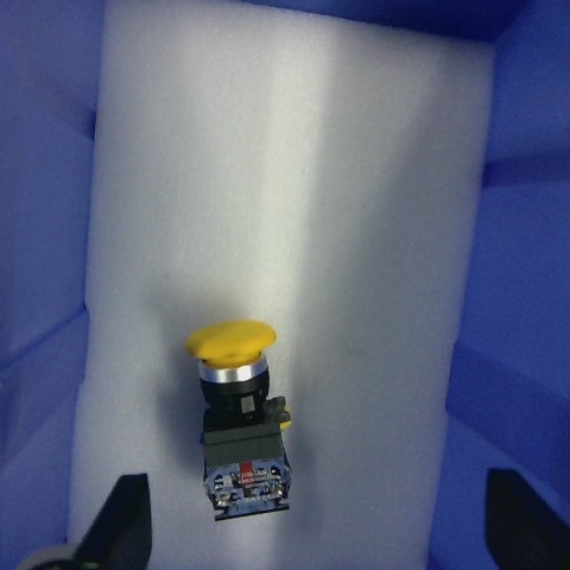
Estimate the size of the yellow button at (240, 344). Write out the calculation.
True span ≈ 3.5 cm
Edges: (185, 344), (270, 344)
Apparent span = 270 - 185 = 85 px
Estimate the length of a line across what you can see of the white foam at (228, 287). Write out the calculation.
True span ≈ 17.2 cm
Edges: (88, 277), (460, 306)
Apparent span = √((460 - 88)² + (306 - 277)²) = 373 px
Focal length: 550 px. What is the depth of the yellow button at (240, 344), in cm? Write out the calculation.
Distance from the camera = focal length × true span / apparent span = 550 × 3.5 / 85 = 22.6 cm
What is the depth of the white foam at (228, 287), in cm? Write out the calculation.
Distance from the camera = focal length × true span / apparent span = 550 × 17.2 / 373 = 25.4 cm
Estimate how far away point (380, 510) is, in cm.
27.3
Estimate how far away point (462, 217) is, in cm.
25.8
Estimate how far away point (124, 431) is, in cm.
25.4
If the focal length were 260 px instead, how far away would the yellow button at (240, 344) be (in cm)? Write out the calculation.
Distance from the camera = focal length × true span / apparent span = 260 × 3.5 / 85 = 10.7 cm
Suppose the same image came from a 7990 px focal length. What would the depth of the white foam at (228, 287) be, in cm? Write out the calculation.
Distance from the camera = focal length × true span / apparent span = 7990 × 17.2 / 373 = 368.4 cm
